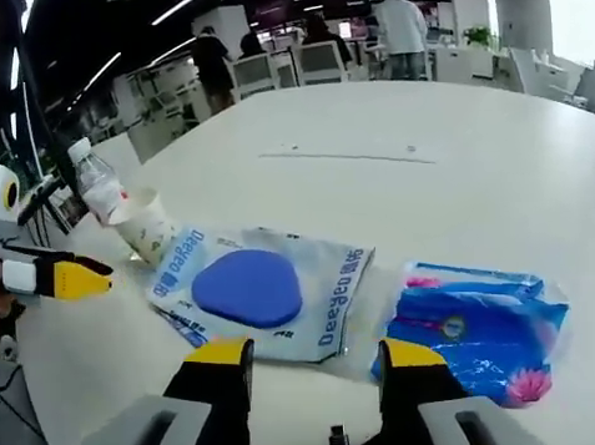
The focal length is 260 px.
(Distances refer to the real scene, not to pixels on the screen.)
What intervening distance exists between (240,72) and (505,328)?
2910mm

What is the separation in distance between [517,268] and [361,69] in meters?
2.84

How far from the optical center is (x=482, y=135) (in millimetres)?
364

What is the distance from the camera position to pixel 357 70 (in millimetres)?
2371

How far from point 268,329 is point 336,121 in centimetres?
45.7

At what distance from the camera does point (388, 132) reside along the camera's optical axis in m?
0.43

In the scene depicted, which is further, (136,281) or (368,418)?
(136,281)

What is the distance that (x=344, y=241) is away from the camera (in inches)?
9.90

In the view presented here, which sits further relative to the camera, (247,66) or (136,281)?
(247,66)

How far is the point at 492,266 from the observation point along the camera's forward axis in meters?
0.18

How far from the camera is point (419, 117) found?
0.46 meters

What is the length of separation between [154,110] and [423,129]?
5.50 meters

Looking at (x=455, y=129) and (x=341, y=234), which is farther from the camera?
(x=455, y=129)

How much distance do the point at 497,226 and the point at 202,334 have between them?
11.63 inches

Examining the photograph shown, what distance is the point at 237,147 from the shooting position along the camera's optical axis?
533 millimetres

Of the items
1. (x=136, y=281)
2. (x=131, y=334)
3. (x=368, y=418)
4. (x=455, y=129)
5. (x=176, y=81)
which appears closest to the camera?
(x=368, y=418)

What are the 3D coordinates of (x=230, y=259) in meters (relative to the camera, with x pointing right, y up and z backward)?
(-0.066, -0.036, -0.252)

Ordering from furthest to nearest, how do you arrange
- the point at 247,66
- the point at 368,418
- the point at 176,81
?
the point at 176,81 > the point at 247,66 > the point at 368,418

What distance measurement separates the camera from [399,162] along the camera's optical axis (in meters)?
0.34

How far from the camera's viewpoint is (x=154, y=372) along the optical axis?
179 millimetres

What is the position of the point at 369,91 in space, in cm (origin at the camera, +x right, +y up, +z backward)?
(21.0, 39.0, -69.5)

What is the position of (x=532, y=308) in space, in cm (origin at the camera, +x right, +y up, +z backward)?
(15.5, -5.7, -11.7)

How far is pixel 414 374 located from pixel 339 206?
236mm
